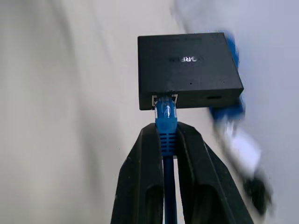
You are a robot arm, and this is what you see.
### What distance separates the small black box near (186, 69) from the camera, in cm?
9.9 cm.

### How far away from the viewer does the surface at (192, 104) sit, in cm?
10.8 cm.

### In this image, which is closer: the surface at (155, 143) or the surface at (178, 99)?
The surface at (155, 143).

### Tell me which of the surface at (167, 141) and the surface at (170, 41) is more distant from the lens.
The surface at (170, 41).

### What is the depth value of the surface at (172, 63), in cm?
10.0 cm.

